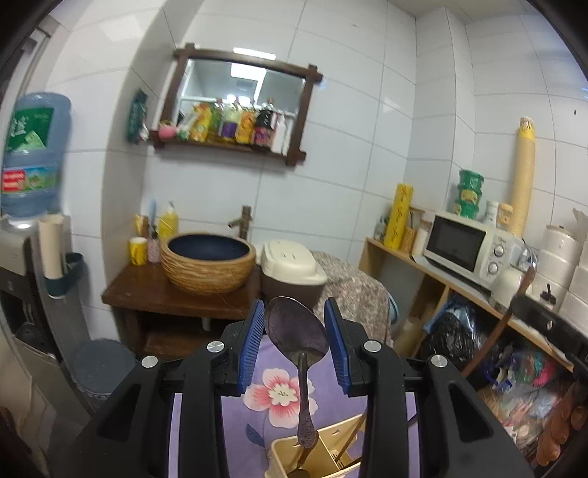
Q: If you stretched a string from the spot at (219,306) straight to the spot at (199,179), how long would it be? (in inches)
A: roughly 24.5 inches
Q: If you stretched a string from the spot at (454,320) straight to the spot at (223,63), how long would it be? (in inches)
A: roughly 61.7 inches
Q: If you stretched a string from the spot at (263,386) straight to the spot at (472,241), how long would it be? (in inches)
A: roughly 37.4 inches
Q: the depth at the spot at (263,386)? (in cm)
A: roughly 43.1 centimeters
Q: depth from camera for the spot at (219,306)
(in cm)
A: roughly 71.8 centimeters
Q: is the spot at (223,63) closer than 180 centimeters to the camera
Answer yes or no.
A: yes
